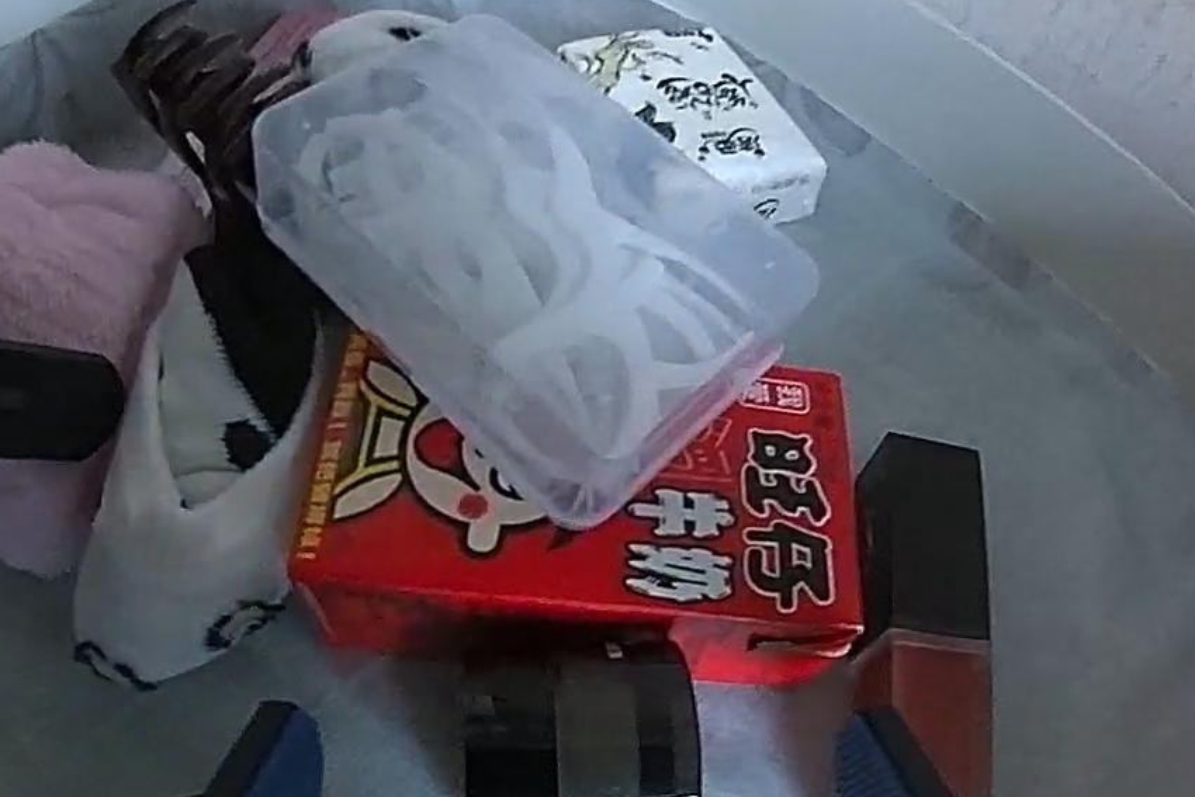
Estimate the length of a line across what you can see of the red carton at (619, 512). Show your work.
True size: about 8.3 cm
Endpoints: (308, 487), (855, 532)
Apparent size = sqrt((855 - 308)^2 + (532 - 487)^2) = 549 px
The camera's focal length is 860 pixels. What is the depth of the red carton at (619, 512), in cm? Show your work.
Depth = focal length * true size / apparent size = 860 * 8.3 / 549 = 13.0 cm
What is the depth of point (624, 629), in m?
0.12
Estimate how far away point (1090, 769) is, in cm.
13.7
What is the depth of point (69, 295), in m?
0.12
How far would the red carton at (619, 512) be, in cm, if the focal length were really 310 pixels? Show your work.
Depth = focal length * true size / apparent size = 310 * 8.3 / 549 = 4.7 cm
